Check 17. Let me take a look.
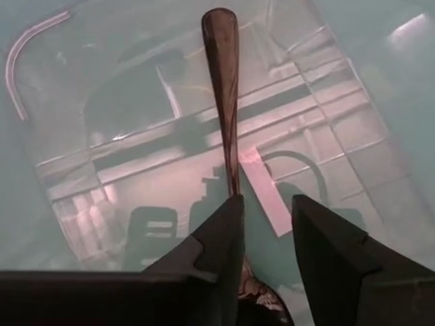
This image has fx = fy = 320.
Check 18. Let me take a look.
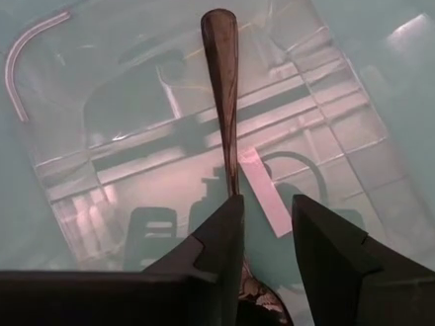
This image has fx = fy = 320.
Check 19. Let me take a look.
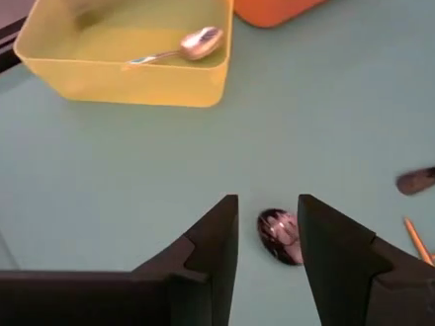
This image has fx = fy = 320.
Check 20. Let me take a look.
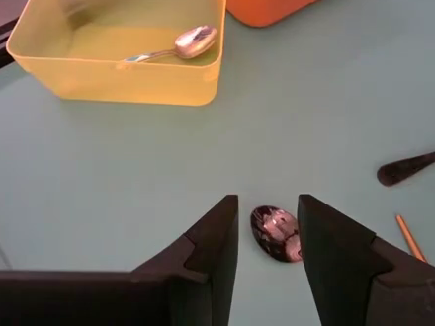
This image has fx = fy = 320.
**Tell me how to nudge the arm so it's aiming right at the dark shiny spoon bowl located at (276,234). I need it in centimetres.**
2.0 to the right / 9.3 down

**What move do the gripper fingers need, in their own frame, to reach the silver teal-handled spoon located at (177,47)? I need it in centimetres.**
7.5 to the left / 4.3 up / 26.3 forward

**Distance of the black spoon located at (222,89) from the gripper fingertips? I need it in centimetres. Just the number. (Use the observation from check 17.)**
6.1

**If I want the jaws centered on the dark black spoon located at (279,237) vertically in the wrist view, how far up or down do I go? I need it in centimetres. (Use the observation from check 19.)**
9.4 down

